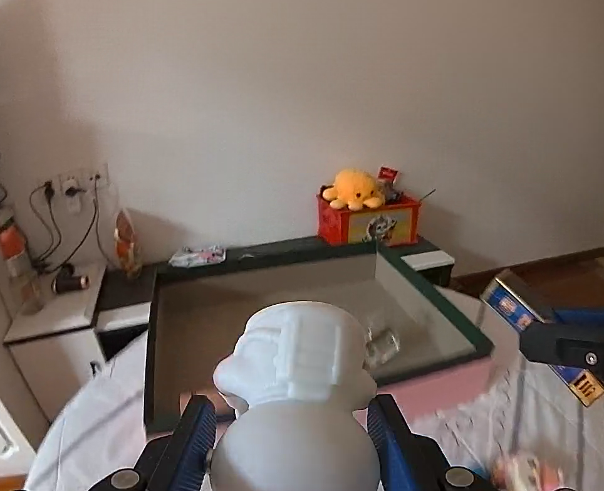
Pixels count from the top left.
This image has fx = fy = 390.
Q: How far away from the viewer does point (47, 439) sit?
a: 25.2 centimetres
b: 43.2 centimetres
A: a
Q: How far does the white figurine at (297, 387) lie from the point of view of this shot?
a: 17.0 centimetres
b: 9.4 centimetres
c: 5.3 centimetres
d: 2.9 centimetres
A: b
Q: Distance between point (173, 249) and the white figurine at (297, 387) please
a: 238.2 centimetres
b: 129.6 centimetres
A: b
